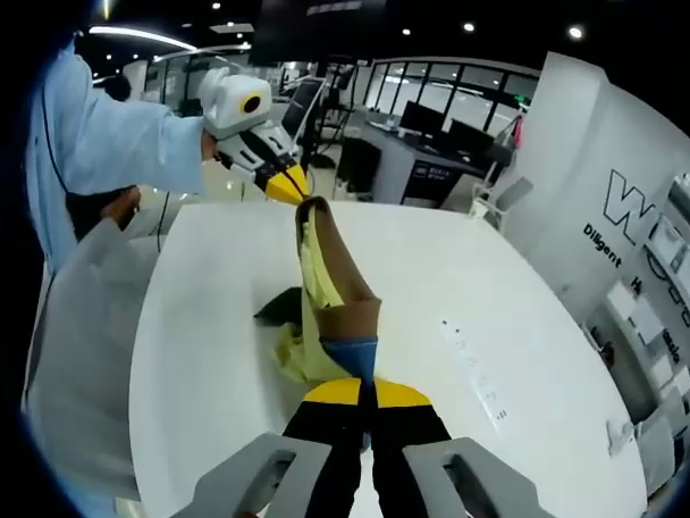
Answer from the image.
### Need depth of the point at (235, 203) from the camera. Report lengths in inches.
24.7

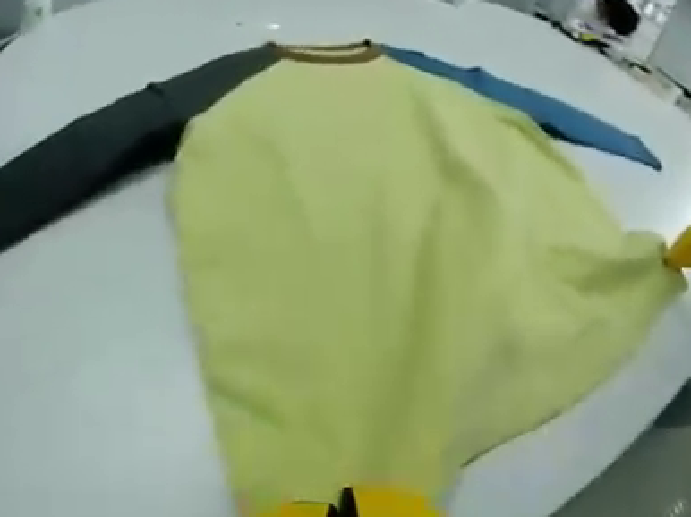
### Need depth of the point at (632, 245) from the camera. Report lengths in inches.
9.8

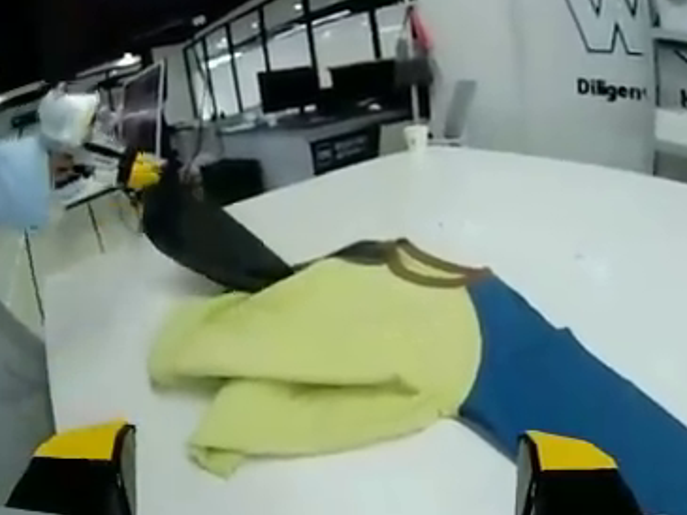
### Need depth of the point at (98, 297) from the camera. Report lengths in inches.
20.4

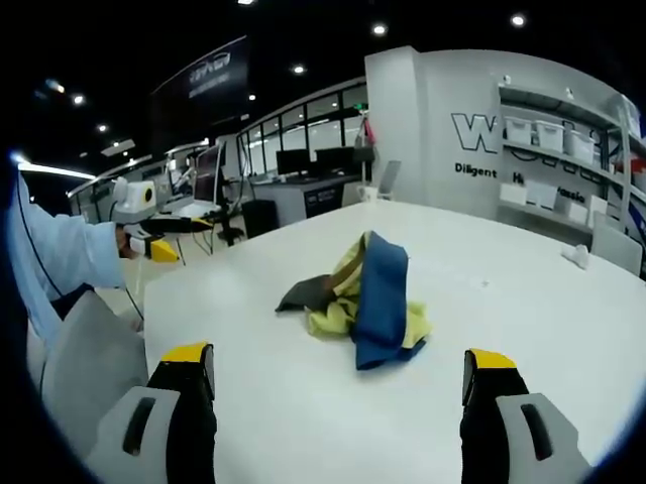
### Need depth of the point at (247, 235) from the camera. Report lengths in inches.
112.3

